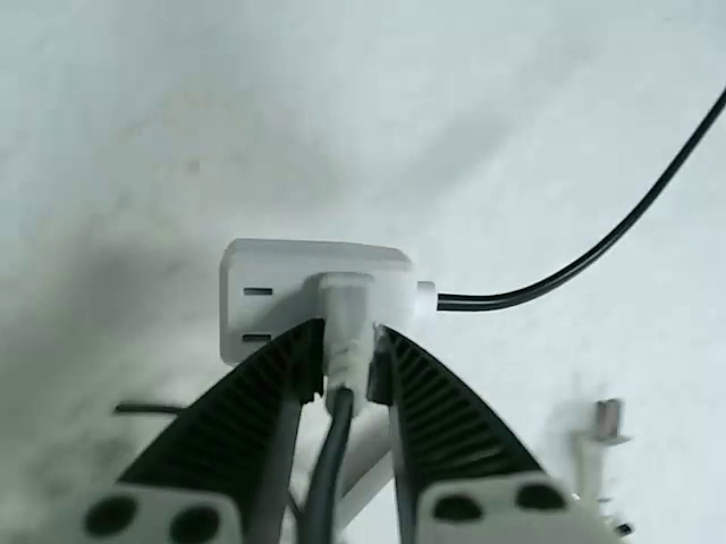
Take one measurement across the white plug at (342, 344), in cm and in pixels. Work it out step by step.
True size ≈ 1.3 cm
Edges: (324, 345), (374, 344)
Size in pixels = sqrt((374 - 324)^2 + (345 - 344)^2) = 50 px
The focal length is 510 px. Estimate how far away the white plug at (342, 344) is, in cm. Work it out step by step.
Depth = focal length * true size / size in pixels = 510 * 1.3 / 50 = 13.3 cm
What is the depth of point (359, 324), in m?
0.130
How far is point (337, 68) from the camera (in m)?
0.213
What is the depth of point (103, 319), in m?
0.191
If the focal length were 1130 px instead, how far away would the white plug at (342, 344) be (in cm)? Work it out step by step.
Depth = focal length * true size / size in pixels = 1130 * 1.3 / 50 = 29.4 cm
